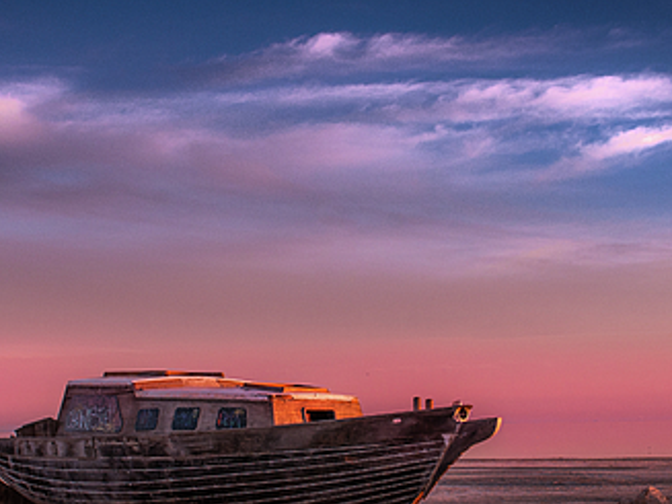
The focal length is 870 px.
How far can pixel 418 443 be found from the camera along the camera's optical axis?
1109 centimetres

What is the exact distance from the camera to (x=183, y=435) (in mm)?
11541

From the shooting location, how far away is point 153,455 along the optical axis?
11807 mm

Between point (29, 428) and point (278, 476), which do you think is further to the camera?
point (29, 428)

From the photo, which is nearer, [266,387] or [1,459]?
[266,387]

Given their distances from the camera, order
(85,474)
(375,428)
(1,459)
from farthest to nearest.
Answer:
1. (1,459)
2. (85,474)
3. (375,428)

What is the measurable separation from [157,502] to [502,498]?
80.9 feet

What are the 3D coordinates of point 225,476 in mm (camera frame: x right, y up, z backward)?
(-1462, -2961, -11246)

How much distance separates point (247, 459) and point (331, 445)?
45.0 inches

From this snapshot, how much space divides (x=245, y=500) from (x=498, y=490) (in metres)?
28.9

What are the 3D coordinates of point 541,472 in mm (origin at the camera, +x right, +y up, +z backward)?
(12134, -13059, -50837)

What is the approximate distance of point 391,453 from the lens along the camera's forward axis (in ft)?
36.1

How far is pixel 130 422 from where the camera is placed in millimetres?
13024

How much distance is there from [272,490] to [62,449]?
403 centimetres

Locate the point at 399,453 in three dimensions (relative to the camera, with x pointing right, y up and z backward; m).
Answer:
(0.82, -2.60, -11.04)

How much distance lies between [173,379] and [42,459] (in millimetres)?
2508

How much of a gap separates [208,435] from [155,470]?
3.75ft

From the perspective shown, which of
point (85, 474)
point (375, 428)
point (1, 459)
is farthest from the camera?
point (1, 459)

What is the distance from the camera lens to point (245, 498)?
1123 cm

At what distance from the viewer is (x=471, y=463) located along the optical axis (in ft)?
209

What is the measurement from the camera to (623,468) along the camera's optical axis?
53.7m

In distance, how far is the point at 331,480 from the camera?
11014 mm
